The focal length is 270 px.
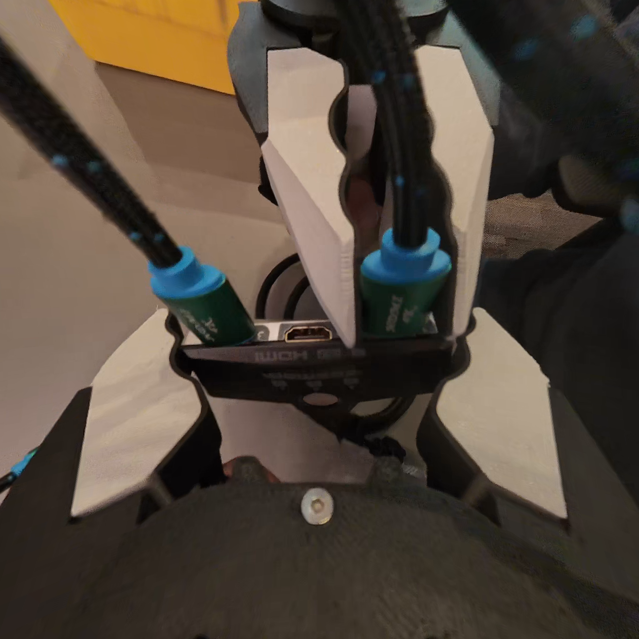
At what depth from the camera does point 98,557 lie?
0.151ft

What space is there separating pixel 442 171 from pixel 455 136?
0.59 inches

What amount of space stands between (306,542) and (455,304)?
0.194 feet

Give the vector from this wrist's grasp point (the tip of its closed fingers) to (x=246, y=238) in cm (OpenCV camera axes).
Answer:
(-6.6, -6.2, 9.8)

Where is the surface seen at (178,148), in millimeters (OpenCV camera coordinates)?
(-129, -157, 246)

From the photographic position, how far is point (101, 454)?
6.1 cm

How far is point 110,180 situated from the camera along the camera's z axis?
0.142ft

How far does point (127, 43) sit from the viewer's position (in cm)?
22.7

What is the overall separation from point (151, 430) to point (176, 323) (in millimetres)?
55

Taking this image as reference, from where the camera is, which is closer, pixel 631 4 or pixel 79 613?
pixel 79 613

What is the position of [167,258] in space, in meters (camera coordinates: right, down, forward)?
(-0.031, -0.013, 0.055)

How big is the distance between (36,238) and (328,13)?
25.8 cm

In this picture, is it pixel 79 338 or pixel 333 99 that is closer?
pixel 333 99

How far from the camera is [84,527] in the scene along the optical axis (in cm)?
5.0

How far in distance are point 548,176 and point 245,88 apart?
11.31 inches

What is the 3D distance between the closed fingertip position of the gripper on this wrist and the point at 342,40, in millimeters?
102

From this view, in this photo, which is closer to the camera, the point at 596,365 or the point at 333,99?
the point at 333,99

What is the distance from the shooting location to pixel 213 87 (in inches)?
10.09

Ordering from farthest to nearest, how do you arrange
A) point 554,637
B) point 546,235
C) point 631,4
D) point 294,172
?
point 546,235 → point 631,4 → point 294,172 → point 554,637

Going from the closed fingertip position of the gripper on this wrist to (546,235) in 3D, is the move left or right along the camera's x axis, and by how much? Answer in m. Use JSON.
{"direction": "right", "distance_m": 1.022}

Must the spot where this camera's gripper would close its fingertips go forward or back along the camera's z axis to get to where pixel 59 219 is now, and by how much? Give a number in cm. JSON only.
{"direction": "forward", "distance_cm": 7.4}

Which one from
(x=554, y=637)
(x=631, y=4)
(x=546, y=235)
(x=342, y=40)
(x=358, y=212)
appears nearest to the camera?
(x=554, y=637)

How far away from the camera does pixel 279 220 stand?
24.9cm

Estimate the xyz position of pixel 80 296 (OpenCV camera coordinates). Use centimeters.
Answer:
(-18.5, -1.8, 20.8)

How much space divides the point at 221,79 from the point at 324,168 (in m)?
0.267

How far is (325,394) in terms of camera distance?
10.6 centimetres

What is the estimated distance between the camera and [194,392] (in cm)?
7.6
